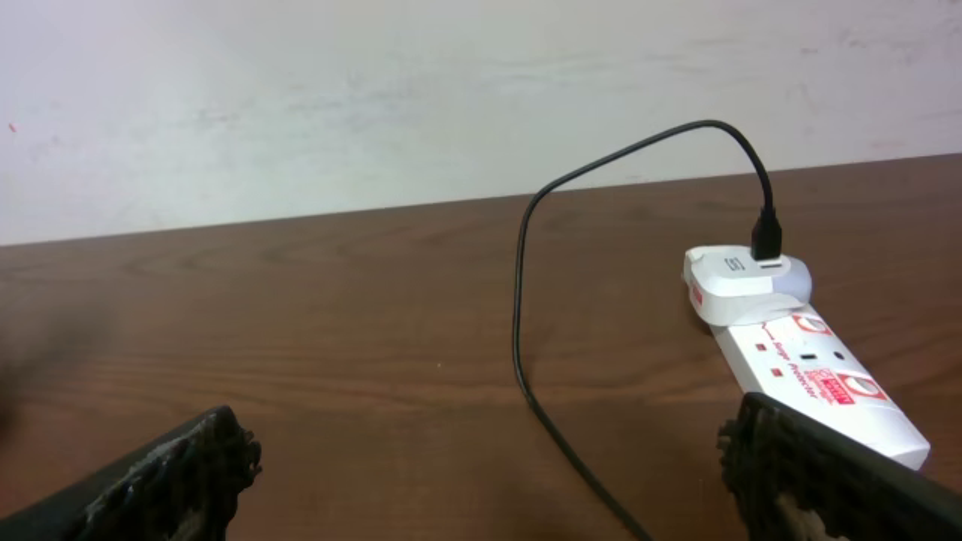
Question: Give the lateral move that would center the gripper on the white adapter block at (792, 362).
Answer: 18.6 cm to the right

Question: Estimate the camera's range to the white adapter block at (792, 362).
Answer: 28.5 cm

